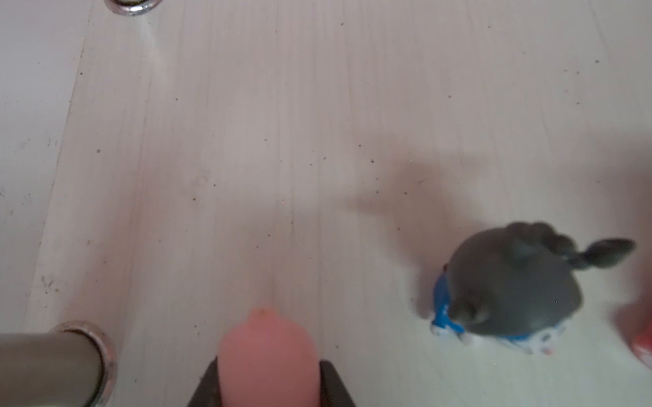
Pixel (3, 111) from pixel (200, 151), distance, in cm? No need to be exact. Straight line: 18 centimetres.
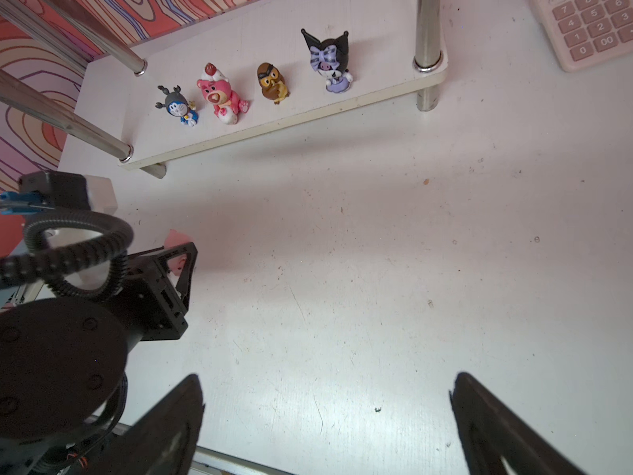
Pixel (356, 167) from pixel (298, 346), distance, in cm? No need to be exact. Straight line: 24 centimetres.
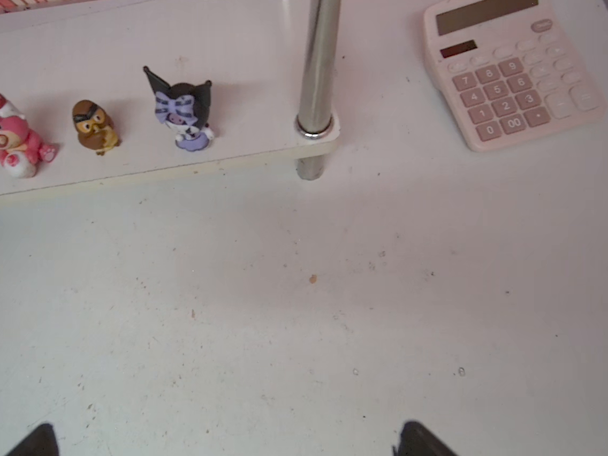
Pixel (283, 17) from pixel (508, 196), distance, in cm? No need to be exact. Straight line: 26 centimetres.
